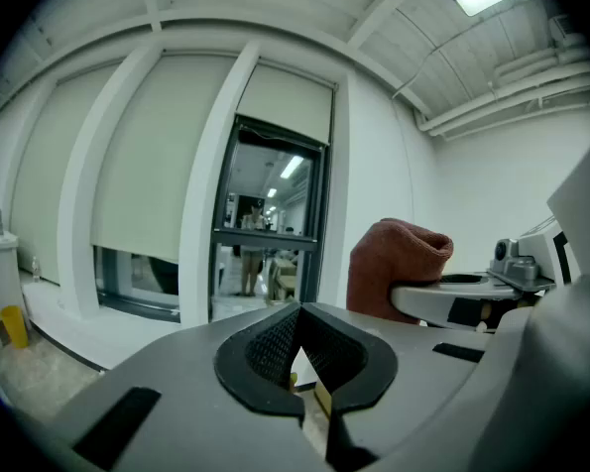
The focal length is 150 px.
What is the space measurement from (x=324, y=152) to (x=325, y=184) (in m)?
0.286

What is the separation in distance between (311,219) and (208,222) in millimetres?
712

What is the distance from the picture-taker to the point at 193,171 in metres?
0.579

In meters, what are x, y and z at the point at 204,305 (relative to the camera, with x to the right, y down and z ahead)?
(-0.524, 0.411, 0.759)

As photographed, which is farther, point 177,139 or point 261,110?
point 261,110

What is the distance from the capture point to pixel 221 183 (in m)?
0.861

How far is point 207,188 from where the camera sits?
61.4cm

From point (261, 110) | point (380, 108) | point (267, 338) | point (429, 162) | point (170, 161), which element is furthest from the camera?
point (429, 162)

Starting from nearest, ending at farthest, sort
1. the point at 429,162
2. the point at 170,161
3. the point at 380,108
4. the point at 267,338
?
the point at 267,338 → the point at 170,161 → the point at 380,108 → the point at 429,162

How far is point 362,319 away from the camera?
0.244 ft

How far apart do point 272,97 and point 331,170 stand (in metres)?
0.712

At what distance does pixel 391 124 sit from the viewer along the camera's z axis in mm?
1018

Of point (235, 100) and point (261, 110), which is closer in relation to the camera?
point (235, 100)

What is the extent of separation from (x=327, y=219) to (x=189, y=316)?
3.317ft

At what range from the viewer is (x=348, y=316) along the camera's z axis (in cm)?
8.1

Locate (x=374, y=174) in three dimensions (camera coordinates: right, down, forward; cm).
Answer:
(55.6, -43.2, 92.6)

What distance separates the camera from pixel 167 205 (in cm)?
68.5

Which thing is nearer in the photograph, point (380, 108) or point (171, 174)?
point (171, 174)

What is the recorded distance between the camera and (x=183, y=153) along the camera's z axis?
0.693m

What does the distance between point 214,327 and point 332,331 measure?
0.064 m

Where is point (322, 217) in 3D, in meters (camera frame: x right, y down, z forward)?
(0.203, -0.134, 1.076)

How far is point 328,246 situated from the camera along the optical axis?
3.312 ft

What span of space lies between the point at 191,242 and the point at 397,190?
1380mm
